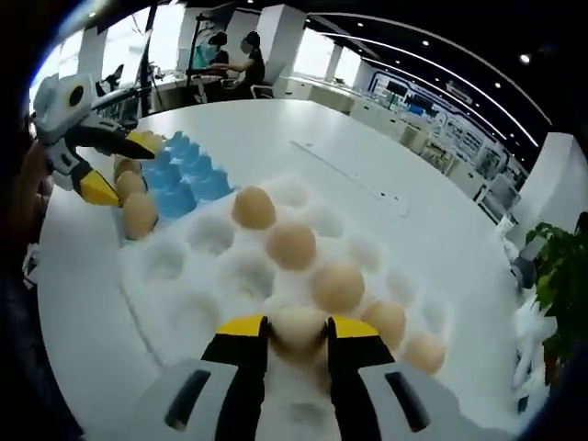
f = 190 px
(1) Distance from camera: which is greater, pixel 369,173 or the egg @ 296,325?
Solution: Pixel 369,173.
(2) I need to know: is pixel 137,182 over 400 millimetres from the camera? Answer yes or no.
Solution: No.
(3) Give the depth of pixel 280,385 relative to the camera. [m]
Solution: 0.092 metres.
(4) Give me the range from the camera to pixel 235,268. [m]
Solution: 0.142 metres.
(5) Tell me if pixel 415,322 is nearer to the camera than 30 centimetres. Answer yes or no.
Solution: Yes.
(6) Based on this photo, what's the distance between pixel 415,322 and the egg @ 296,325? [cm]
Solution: 12.1 centimetres.
